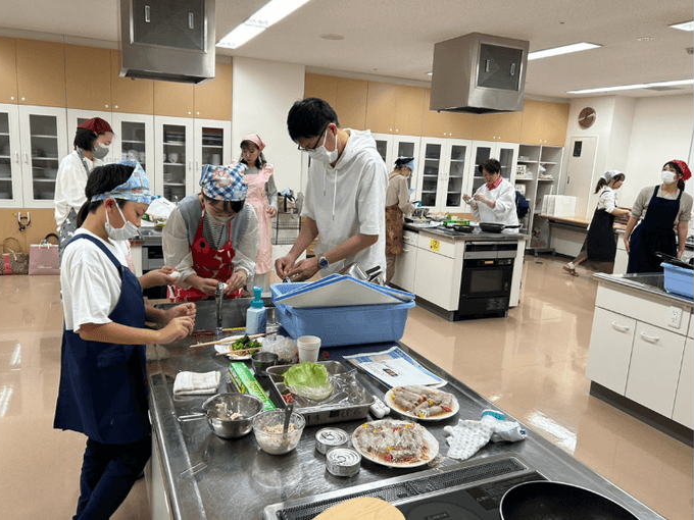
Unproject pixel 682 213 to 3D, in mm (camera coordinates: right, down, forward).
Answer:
(3361, -466, 5138)

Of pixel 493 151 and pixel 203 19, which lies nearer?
pixel 203 19

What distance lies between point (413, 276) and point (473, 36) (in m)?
2.49

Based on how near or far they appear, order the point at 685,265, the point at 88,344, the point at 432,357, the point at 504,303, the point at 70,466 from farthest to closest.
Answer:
the point at 504,303 > the point at 432,357 > the point at 685,265 > the point at 70,466 > the point at 88,344

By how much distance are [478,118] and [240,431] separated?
805cm

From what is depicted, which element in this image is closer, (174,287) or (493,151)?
(174,287)

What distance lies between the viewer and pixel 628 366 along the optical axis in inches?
129

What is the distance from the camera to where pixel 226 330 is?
198 cm

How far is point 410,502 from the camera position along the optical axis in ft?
3.39

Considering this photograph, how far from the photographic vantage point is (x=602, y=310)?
3430 mm

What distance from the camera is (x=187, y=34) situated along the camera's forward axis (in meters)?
3.22

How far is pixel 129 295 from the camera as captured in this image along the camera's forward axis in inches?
65.9

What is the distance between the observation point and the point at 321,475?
1.13 meters

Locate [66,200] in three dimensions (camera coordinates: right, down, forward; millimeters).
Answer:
(-2163, -461, 3926)

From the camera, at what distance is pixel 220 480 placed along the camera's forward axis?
3.61 ft

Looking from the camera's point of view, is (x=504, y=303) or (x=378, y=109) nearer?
(x=504, y=303)

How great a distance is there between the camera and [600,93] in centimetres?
833

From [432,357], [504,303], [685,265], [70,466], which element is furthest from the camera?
[504,303]

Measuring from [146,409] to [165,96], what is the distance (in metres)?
5.67

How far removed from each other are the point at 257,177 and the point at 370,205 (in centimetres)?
279

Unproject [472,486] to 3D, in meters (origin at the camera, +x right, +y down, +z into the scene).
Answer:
(0.27, 0.49, 1.09)

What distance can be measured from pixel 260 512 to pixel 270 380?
1.79 ft

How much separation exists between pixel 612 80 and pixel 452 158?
2489 mm
